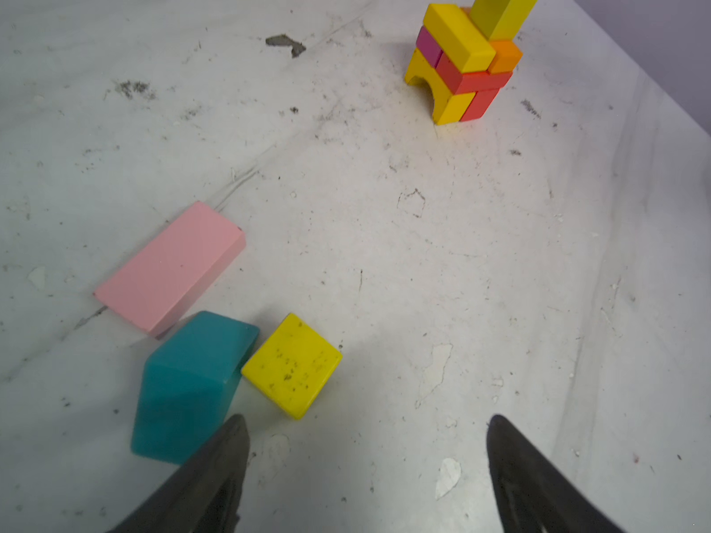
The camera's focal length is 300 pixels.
Seen from the camera, pixel 121,244 lies at a depth of 15.7 cm.
Pixel 500,194 is at a depth of 24.5 cm.
Relative to the camera, pixel 234,192 sits at a depth of 18.4 cm.
distance from pixel 335,154 to pixel 59,306 is roughly 16.7 cm
Depth-wise, pixel 436,255 exceeds pixel 59,306 by 6.2 cm.
From the look of it, pixel 335,154 is 21.7 cm from the camera.
The depth of pixel 388,245 is 19.5 cm.
